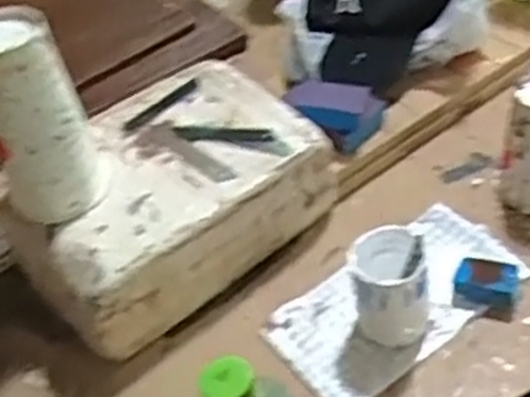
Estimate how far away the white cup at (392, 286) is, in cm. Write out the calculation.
Opposite edges: (383, 225), (395, 347)
Physical size: about 10.2 cm
Size in the image = sqrt((395 - 383)^2 + (347 - 225)^2) = 123 px
Focal length: about 840 px
Distance from the camera = focal length * physical size / size in the image = 840 * 10.2 / 123 = 69.7 cm
